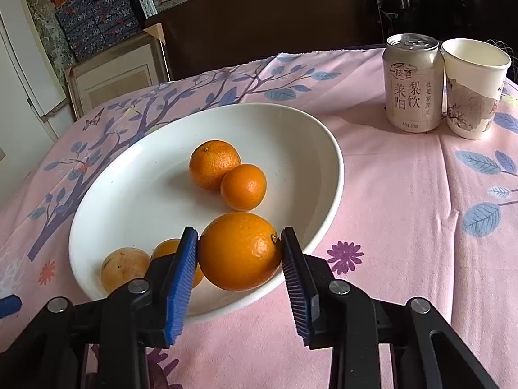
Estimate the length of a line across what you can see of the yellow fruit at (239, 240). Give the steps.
Actual size ≈ 3.4 cm
Edge pixels: (239, 212), (239, 290)
Apparent size = 290 - 212 = 78 px
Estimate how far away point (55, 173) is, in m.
0.412
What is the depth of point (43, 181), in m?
0.402
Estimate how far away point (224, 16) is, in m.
0.969
